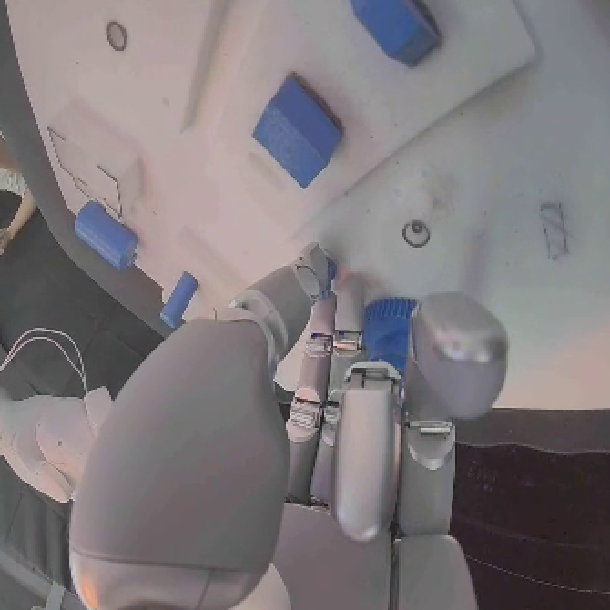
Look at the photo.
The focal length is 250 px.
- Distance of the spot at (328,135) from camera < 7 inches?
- Yes.
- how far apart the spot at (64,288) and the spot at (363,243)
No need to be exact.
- Approximately 56 inches.
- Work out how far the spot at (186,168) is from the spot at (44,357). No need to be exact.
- Approximately 53 inches.
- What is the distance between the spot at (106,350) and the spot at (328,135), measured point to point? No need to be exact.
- Approximately 51 inches.
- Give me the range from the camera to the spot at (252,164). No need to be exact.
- Approximately 4 inches.
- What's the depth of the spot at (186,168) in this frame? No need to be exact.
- Approximately 5 inches.
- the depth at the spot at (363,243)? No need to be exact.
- Approximately 4 inches.
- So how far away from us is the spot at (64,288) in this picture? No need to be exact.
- Approximately 34 inches.
